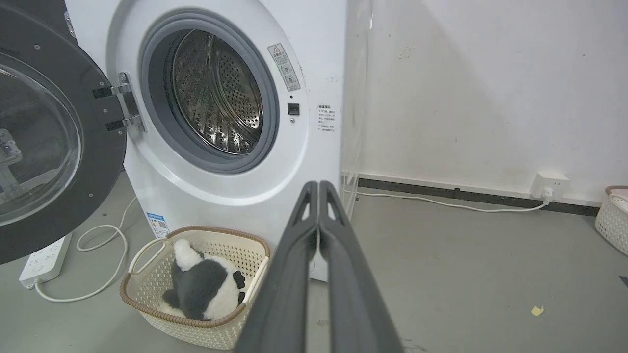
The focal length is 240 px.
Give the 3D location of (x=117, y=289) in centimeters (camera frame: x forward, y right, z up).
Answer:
(66.1, -55.1, -32.7)

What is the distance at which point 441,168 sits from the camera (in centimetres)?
94.8

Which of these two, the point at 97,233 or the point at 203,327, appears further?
the point at 97,233

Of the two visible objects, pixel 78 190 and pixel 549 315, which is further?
pixel 549 315

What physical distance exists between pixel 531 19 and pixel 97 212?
5.534 ft

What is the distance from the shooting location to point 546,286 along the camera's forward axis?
630 mm

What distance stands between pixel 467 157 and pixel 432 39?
17.29 inches

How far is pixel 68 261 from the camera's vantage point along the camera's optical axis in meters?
0.752

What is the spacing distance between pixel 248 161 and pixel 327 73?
0.266 metres

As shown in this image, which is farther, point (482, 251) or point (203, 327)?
point (482, 251)

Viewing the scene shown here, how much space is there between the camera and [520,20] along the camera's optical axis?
0.669m

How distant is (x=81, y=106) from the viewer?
47.2 centimetres

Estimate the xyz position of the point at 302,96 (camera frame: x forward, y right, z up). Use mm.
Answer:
(434, -18, 138)

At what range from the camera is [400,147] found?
0.953m

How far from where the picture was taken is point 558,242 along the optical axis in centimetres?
76.0

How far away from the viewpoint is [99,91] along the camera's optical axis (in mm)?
497

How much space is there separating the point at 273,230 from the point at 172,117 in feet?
1.232

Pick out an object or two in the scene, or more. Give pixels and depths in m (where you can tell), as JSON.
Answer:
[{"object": "door", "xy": [43, 141], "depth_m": 0.435}, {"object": "power strip", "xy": [41, 259]}]
